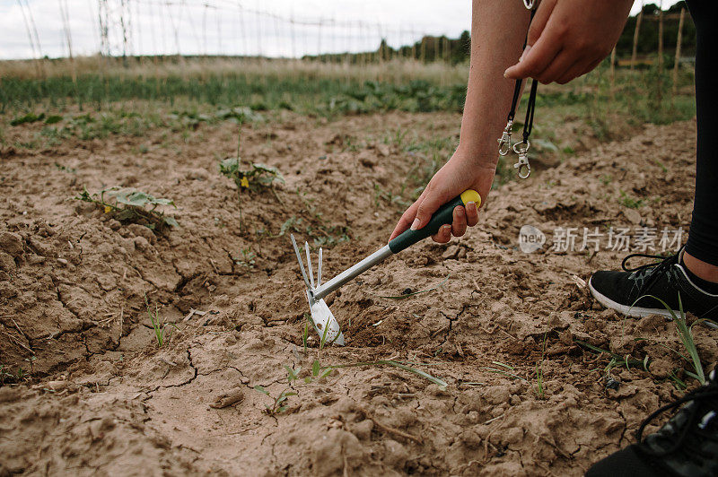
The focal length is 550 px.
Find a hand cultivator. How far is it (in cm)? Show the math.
Location: (365, 264)
Endpoints: (310, 306), (475, 191)
Apparent span = sqrt((475 - 310)^2 + (306 - 191)^2) = 201 px
Physical span ≈ 32.7 cm
Depth = focal length * physical span / apparent span = 550 * 32.7 / 201 = 89.5 cm
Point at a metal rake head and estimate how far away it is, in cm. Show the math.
Location: (319, 305)
Endpoints: (293, 234), (332, 342)
Apparent span = sqrt((332 - 293)^2 + (342 - 234)^2) = 115 px
Physical span ≈ 19.2 cm
Depth = focal length * physical span / apparent span = 550 * 19.2 / 115 = 91.8 cm
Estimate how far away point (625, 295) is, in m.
0.930
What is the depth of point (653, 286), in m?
0.907
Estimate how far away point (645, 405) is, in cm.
71.6
